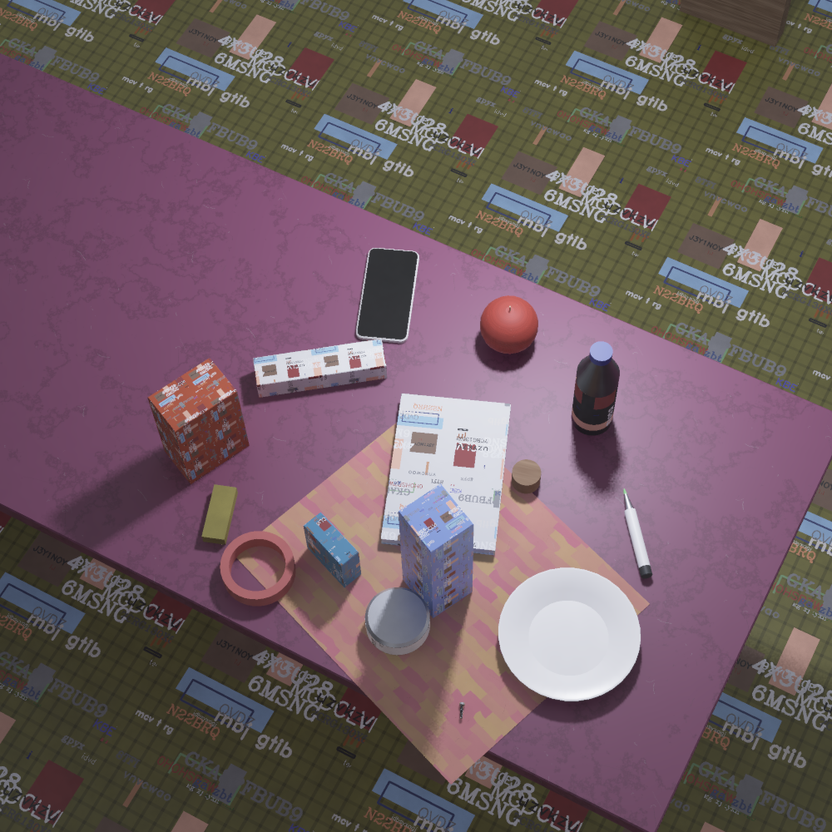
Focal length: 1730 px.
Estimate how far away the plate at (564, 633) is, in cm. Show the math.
Physical size: about 18.5 cm
Edge pixels: (498, 633), (640, 633)
Apparent size = 640 - 498 = 142 px
Distance from the camera = focal length * physical size / apparent size = 1730 * 18.5 / 142 = 225.4 cm
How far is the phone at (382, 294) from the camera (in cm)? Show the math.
Physical size: about 7.6 cm
Edge pixels: (362, 291), (413, 299)
Apparent size = sqrt((413 - 362)^2 + (299 - 291)^2) = 52 px
Distance from the camera = focal length * physical size / apparent size = 1730 * 7.6 / 52 = 252.8 cm
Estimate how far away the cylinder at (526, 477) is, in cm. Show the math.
Physical size: about 4.6 cm
Edge pixels: (526, 459), (526, 492)
Apparent size = 492 - 459 = 33 px
Distance from the camera = focal length * physical size / apparent size = 1730 * 4.6 / 33 = 241.2 cm
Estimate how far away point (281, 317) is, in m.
2.523
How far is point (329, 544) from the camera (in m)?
2.267
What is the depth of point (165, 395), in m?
2.284
